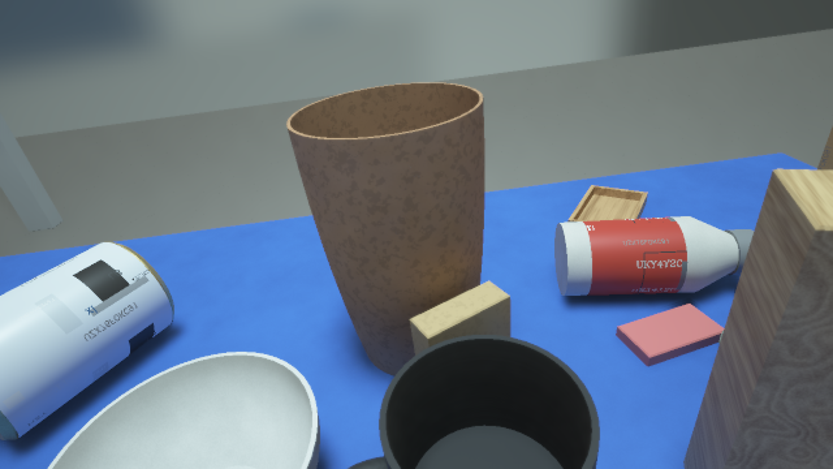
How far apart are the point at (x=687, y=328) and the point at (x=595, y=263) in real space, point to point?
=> About 63 millimeters.
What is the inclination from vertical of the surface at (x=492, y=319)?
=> About 0°.
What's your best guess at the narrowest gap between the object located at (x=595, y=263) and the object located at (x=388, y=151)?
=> About 59 millimeters.
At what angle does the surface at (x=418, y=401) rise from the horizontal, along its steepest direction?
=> About 90°.
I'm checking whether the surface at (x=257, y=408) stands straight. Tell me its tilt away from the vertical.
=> About 37°.
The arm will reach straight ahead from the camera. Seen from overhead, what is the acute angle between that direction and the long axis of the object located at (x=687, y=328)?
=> About 77°.
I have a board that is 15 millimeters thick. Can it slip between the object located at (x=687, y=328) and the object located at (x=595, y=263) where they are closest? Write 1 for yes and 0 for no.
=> 0
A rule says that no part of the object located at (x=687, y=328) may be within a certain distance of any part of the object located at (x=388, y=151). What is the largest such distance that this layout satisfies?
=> About 85 millimeters.
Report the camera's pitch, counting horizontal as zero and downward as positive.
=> About 30°.
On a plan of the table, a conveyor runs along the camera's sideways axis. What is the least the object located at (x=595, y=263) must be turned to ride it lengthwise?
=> About 6°.
